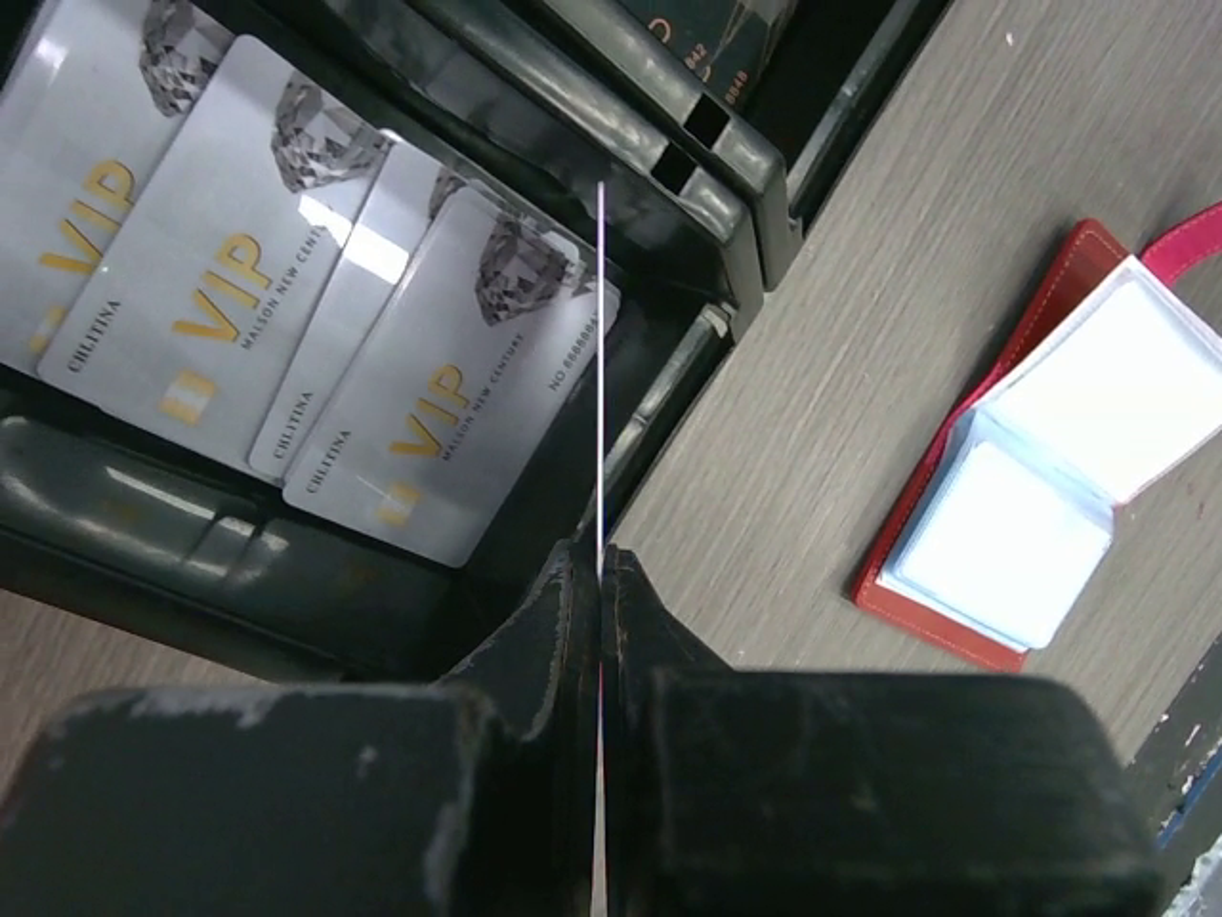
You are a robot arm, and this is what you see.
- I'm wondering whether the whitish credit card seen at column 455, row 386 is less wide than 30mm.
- No.
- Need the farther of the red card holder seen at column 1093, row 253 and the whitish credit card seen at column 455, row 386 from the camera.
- The red card holder.
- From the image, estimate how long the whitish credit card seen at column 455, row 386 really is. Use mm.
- Roughly 88mm.
